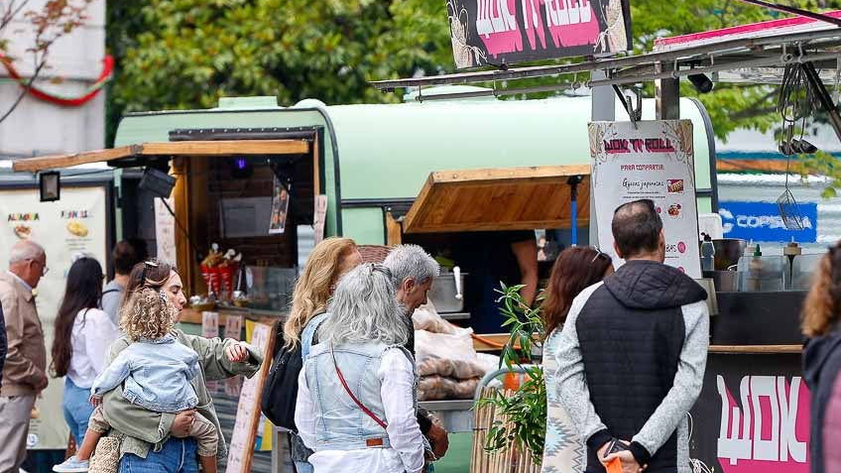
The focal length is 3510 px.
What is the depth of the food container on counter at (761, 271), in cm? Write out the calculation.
Opposite edges: (737, 273), (785, 273)
True size ~ 21.8 cm
Size in pixels = 785 - 737 = 48 px
Distance = focal length * true size / size in pixels = 3510 * 21.8 / 48 = 1594.1 cm
